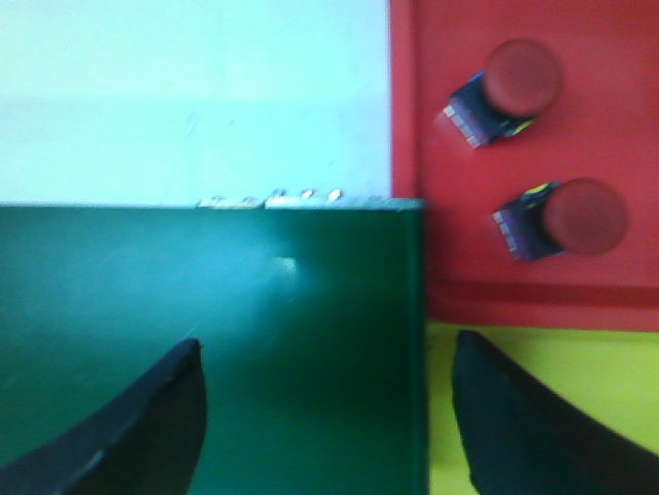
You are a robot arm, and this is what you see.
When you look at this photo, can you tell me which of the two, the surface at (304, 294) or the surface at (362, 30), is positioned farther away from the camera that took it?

surface at (362, 30)

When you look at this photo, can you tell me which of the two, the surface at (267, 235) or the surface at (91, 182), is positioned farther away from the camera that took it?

surface at (91, 182)

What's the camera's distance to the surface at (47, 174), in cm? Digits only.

31.1

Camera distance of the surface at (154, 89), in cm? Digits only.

31.5

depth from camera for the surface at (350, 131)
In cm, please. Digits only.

31.7

